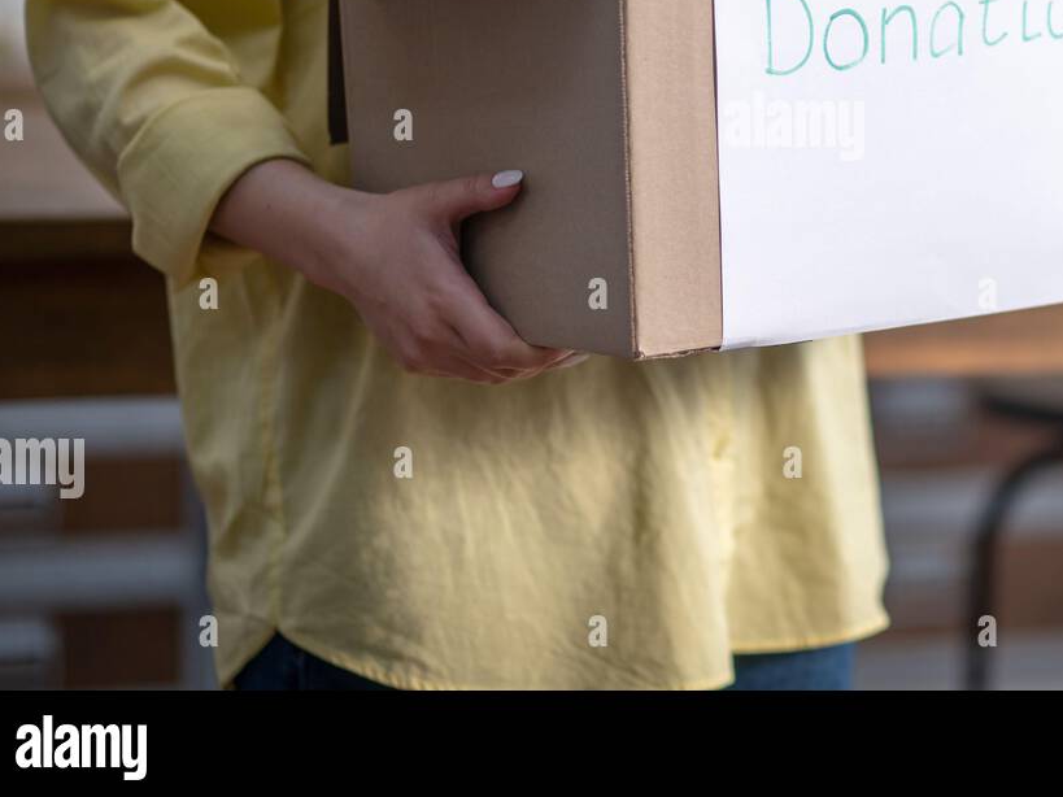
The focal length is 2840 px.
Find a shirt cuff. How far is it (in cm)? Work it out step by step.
Pixel: (194, 169)
Edge pixels: (134, 249), (256, 91)
Size in the image = sqrt((256 - 134)^2 + (249 - 91)^2) = 200 px
Actual size ≈ 11.3 cm
Depth = focal length * actual size / size in the image = 2840 * 11.3 / 200 = 160.5 cm
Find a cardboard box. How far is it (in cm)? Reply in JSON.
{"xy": [658, 101], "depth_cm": 146.5}
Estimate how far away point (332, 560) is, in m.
1.68
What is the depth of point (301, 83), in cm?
171.5
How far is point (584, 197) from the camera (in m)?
1.49
